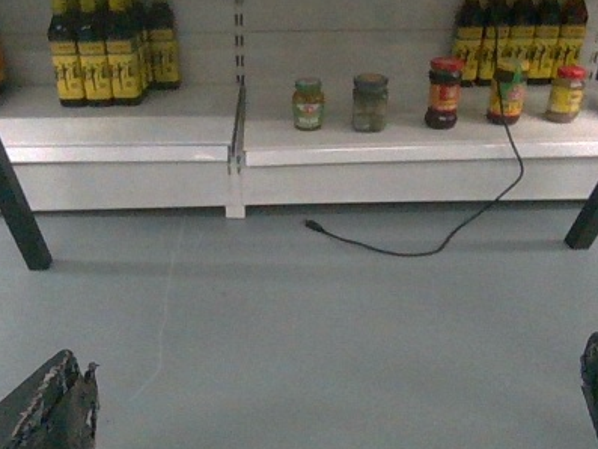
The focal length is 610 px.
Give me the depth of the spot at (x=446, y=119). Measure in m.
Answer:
1.264 m
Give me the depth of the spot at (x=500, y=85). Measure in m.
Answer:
1.260 m
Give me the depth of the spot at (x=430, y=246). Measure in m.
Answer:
1.215 m
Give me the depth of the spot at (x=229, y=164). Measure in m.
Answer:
1.215 m
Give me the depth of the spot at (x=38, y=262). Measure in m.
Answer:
1.108 m
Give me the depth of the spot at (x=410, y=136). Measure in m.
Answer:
1.257 m
